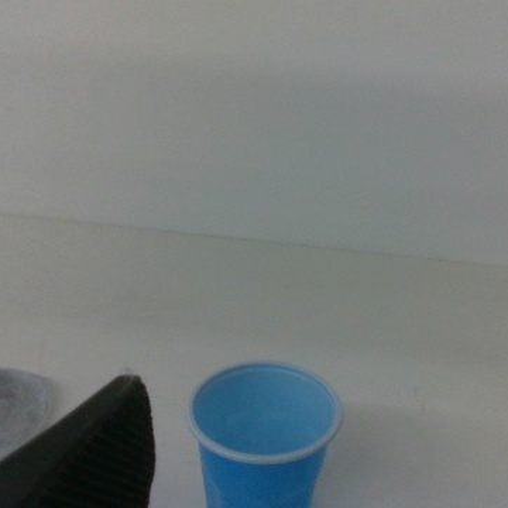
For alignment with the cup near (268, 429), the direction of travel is left.
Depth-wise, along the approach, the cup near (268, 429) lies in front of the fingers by 7.3 inches.
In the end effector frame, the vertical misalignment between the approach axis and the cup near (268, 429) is 5.2 inches down.
